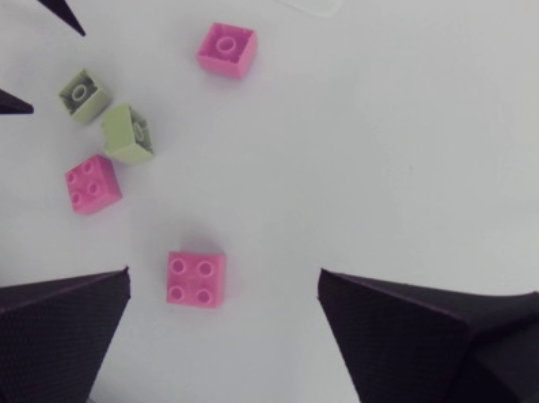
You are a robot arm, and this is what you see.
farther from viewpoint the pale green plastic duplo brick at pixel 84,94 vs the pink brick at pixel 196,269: the pale green plastic duplo brick
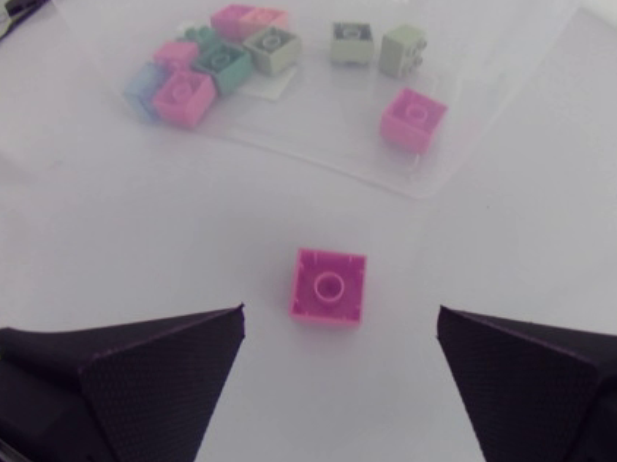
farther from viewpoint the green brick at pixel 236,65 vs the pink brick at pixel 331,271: the green brick
